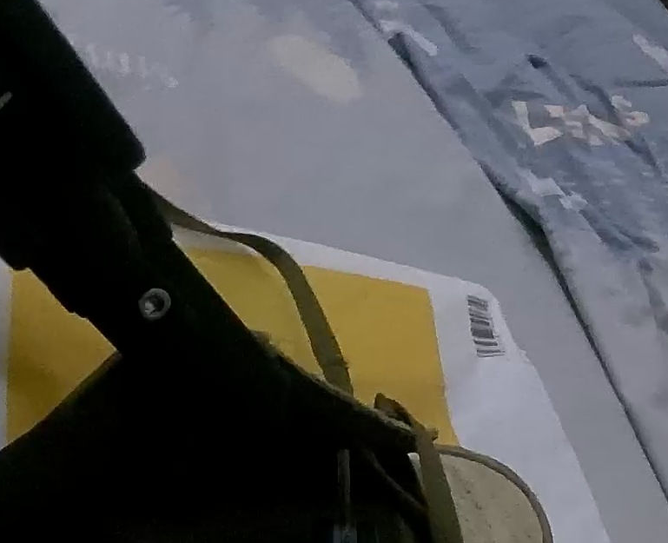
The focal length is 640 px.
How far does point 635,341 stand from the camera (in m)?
0.498

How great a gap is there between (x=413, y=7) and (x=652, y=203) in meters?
0.366

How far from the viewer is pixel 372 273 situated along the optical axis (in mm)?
299

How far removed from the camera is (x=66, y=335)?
19.2 centimetres

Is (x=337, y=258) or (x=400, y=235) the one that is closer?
(x=337, y=258)

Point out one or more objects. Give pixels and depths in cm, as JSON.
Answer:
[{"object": "shoe", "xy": [497, 522], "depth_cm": 20.9}]

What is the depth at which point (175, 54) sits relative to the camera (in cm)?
36.8

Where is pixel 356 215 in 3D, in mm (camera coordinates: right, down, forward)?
(13, -33, 373)

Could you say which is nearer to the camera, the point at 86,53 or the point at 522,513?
the point at 522,513

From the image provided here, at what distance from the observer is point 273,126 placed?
381 mm

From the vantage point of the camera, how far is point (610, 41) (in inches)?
36.00

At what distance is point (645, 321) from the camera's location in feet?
1.746

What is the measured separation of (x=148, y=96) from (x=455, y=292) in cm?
18.9

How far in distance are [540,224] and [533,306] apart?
115mm

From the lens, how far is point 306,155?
15.06 inches

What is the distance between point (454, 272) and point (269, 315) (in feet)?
0.600

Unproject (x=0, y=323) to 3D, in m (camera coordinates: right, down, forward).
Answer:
(-0.101, 0.013, 0.179)

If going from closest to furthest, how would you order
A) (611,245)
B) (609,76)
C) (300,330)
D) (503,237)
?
(300,330)
(503,237)
(611,245)
(609,76)
